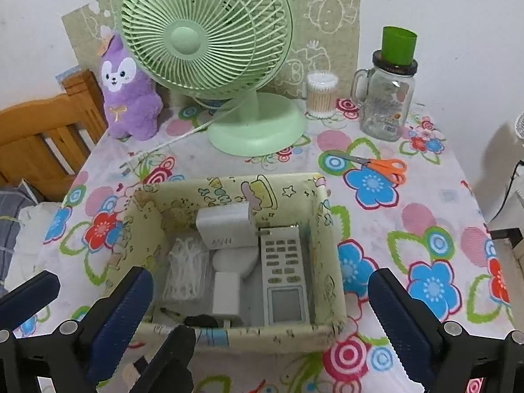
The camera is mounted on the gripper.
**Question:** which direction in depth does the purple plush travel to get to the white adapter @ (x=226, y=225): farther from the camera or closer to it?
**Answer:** closer

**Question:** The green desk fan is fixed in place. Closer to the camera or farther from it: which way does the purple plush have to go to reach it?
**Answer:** closer

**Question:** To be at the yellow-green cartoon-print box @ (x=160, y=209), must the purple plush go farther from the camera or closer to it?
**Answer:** closer

